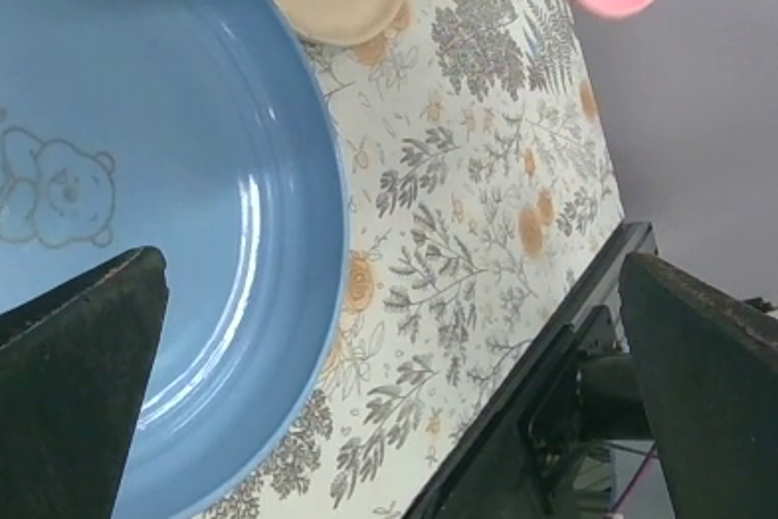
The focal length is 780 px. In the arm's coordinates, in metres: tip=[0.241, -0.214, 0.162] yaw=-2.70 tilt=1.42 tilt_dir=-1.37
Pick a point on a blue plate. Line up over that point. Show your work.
Blue plate: pixel (38, 76)
Going straight down, the gripper lands at: (1, 338)
Offset right in the image ~ -0.011 m (measured in the arm's xy plane; from this camera angle, the point appears right of the landing spot)
Offset up in the image ~ 0.076 m
Image right, in the arm's axes = (cos(yaw), sin(yaw)) = (cos(-2.70), sin(-2.70)) = (-0.904, -0.427)
Image up, in the arm's axes = (-sin(yaw), cos(yaw)) = (0.427, -0.904)
Move = offset right * image right + offset up * image up = -0.011 * (-0.904, -0.427) + 0.076 * (0.427, -0.904) = (0.042, -0.064) m
New position = tip + move = (0.241, -0.214) + (0.042, -0.064) = (0.283, -0.278) m
Length of the move = sqrt(0.042**2 + (-0.064)**2) = 0.077 m
Lined up before moving (within 0.02 m)? 0.077 >= 0.02, so no
